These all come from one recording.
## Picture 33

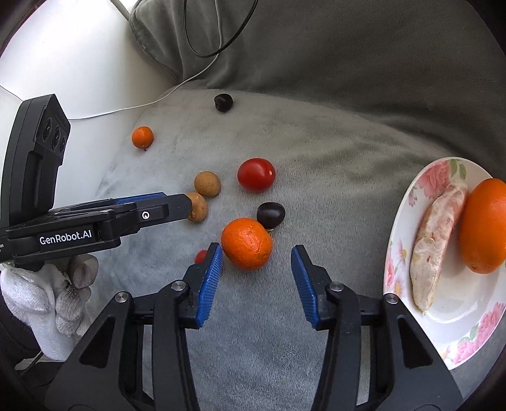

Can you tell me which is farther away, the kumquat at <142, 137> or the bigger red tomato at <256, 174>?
kumquat

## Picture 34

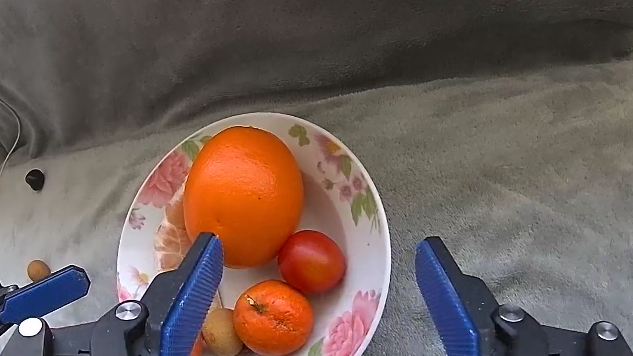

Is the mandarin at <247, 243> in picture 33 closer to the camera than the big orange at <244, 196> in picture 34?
Yes.

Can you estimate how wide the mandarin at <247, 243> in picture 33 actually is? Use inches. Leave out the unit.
1.4

